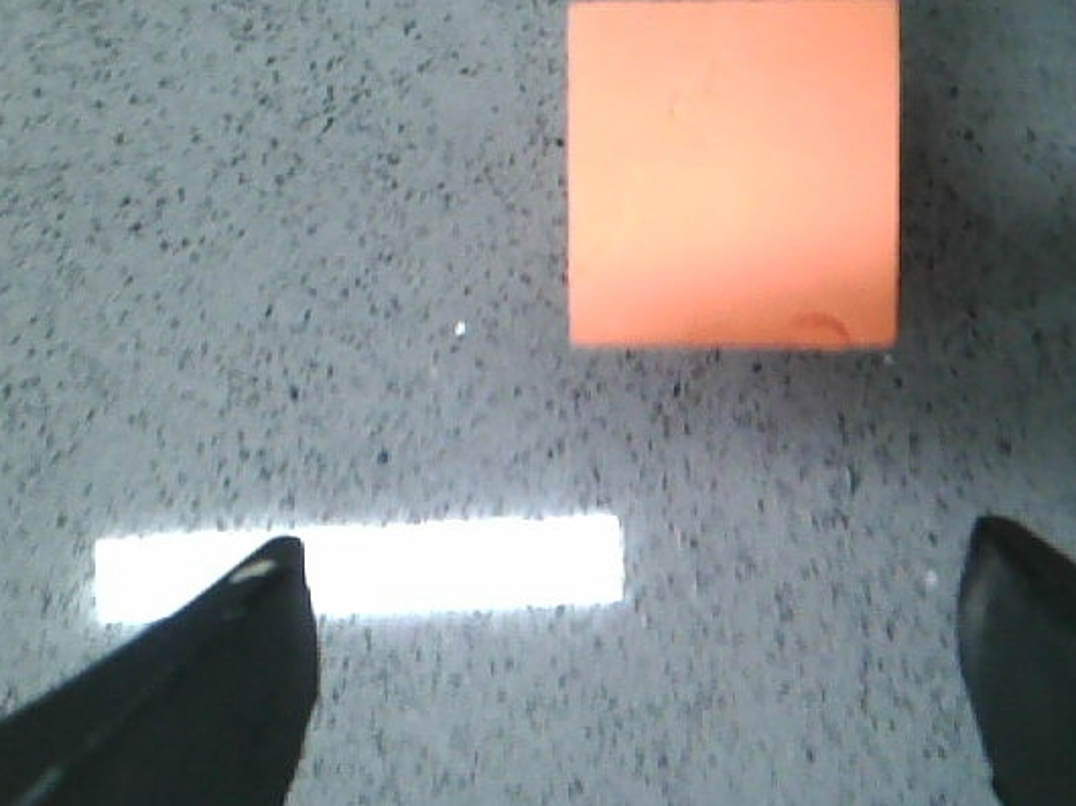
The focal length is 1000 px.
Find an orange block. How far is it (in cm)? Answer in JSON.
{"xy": [733, 120], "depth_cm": 18.1}
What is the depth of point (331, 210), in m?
0.247
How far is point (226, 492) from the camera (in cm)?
24.9
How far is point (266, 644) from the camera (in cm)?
9.8
